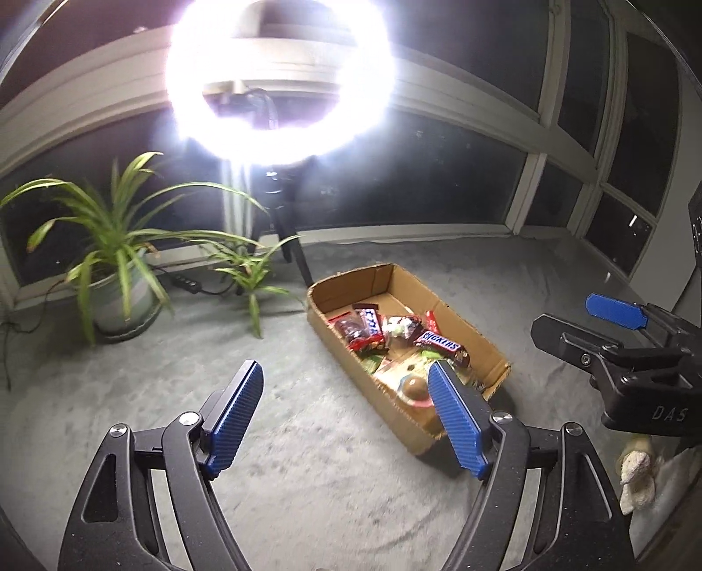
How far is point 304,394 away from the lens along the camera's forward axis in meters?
0.310

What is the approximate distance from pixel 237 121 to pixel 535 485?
0.595 m

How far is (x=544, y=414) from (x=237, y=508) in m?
0.425

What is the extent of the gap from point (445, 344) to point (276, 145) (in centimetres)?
32.7

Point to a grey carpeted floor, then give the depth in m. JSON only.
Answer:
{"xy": [132, 395], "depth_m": 0.252}

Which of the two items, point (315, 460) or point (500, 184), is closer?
point (315, 460)

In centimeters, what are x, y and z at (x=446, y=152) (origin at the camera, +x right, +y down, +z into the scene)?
(25.2, -35.0, 58.0)

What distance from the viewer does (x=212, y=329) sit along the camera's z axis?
36.7 centimetres

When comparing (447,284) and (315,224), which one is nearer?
(447,284)

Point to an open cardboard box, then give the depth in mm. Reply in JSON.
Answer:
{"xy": [347, 352], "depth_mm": 298}

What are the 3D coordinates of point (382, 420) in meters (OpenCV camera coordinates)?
(0.043, 0.151, 0.292)

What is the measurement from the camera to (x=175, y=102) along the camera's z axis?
20.5 centimetres

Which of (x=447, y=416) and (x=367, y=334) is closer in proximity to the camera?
(x=447, y=416)

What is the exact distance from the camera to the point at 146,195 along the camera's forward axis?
38.3 cm

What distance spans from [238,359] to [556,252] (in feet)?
3.746

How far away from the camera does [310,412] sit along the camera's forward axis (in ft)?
0.958

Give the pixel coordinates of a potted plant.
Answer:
[110, 259]

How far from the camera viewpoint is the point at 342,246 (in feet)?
1.974

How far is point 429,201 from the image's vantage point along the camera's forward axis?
2.176 feet

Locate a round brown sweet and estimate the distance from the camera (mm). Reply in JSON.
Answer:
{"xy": [415, 388], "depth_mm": 261}

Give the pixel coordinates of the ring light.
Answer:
[281,79]

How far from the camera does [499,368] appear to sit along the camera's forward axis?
31.1 cm
